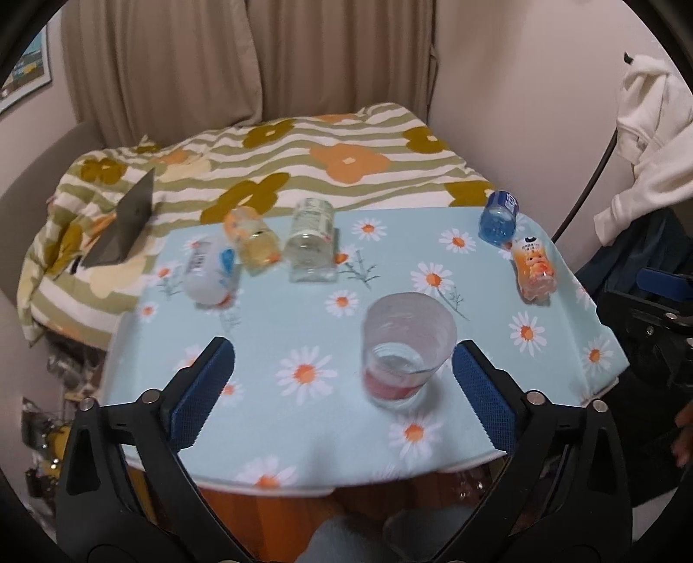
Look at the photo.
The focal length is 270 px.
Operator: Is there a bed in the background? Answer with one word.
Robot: Yes
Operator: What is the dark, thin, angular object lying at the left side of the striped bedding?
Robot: It looks like an open laptop.
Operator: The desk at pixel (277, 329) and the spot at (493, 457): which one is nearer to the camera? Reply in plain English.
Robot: The nearer one is the spot at (493, 457).
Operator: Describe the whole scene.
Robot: A table with a light blue daisy-patterned cover holds a clear cup near the front and several small bottles or containers farther back. Two black gripper fingers with blue pads reach in from the bottom of the view. Behind the table is a bed with striped floral bedding in front of brown curtains, and a white garment hangs on the right.
